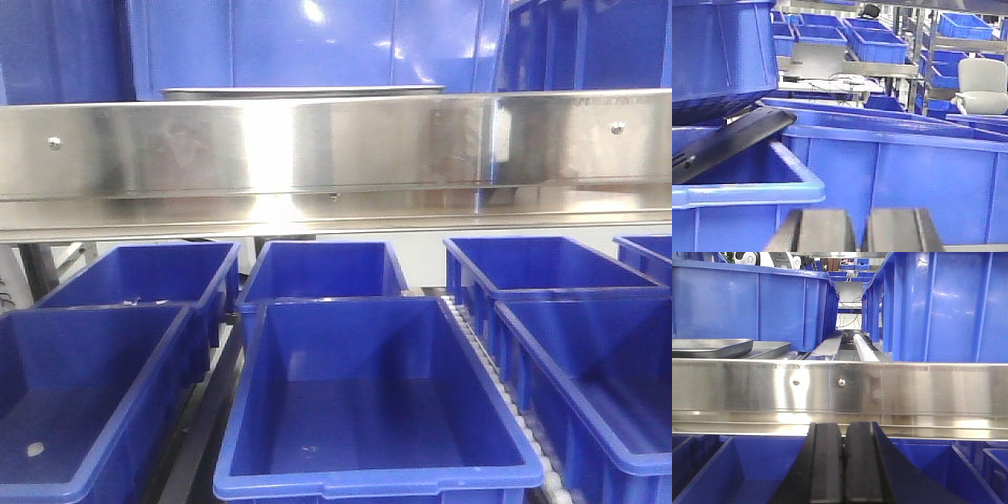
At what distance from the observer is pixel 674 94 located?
3.116ft

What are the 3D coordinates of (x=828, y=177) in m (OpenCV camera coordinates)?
(-0.016, 0.075, 0.784)

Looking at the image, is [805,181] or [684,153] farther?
[684,153]

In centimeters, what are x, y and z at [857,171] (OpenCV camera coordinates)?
(2.6, 6.8, 79.3)

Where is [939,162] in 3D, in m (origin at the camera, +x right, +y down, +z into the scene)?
(0.153, 0.057, 0.818)

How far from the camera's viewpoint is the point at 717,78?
97.6cm

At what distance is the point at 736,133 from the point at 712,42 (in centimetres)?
27.7

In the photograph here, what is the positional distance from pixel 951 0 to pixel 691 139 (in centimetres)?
86.7

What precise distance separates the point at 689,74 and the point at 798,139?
30.6cm

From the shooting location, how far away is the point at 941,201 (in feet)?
2.727

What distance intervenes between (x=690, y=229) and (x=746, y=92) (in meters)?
0.548

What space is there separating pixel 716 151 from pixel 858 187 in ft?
0.700

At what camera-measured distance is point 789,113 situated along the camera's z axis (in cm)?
77.9

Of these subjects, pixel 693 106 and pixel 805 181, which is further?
pixel 693 106

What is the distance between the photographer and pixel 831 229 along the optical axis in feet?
0.364

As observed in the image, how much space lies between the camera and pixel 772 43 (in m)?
1.024

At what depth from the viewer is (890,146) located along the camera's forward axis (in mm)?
798

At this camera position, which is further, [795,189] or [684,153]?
[684,153]

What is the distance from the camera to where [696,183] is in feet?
2.601

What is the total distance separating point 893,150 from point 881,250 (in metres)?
0.699

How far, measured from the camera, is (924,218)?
0.114 meters
